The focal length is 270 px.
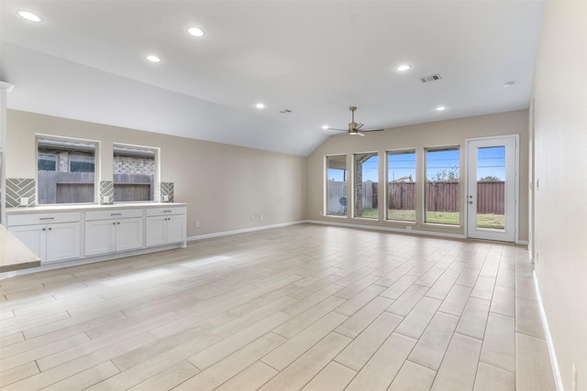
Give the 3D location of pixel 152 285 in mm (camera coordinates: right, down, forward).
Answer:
(-1734, 1107, 3303)

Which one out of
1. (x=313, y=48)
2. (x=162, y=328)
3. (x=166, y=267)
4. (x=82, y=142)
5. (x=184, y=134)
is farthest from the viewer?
(x=184, y=134)

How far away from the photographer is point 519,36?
9.62 feet

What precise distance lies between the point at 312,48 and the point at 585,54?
2.61m

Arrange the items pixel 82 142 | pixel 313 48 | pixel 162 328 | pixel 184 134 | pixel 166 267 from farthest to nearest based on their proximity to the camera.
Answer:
pixel 184 134, pixel 82 142, pixel 166 267, pixel 313 48, pixel 162 328

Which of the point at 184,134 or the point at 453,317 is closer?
the point at 453,317

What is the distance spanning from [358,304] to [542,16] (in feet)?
10.8

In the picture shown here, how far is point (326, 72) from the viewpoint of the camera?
3.90 metres

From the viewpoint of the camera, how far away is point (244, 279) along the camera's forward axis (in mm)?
3496

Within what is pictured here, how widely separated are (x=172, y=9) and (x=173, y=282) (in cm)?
301

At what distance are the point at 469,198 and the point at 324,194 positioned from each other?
414cm

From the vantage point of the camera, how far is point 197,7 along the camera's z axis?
249 centimetres

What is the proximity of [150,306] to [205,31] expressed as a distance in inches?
115

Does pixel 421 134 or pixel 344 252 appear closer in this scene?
pixel 344 252

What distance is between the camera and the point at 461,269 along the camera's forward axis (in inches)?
154

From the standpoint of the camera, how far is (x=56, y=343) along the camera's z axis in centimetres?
206

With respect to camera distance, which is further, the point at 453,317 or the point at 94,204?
the point at 94,204

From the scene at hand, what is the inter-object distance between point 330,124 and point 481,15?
15.3 feet

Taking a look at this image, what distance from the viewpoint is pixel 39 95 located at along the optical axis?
3930mm

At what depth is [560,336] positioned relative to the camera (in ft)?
5.17

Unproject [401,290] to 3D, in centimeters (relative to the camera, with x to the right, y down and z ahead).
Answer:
(125, 110, 310)

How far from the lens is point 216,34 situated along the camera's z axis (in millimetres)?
2920

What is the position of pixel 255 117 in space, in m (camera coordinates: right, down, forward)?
(-0.90, -1.84, 6.32)
